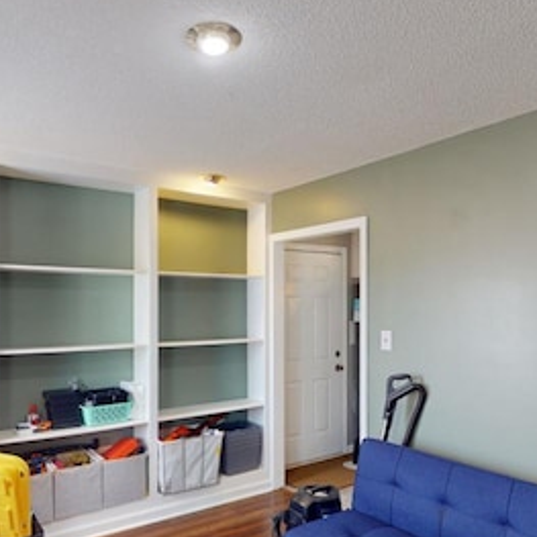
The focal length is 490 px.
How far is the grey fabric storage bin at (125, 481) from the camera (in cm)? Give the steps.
Endpoints: (145, 453), (105, 507)
Physical span ≈ 44.6 cm
Span in pixels = √((145 - 105)² + (507 - 453)²) = 67 px
Distance from the camera = focal length × physical span / span in pixels = 490 × 44.6 / 67 = 326.2 cm
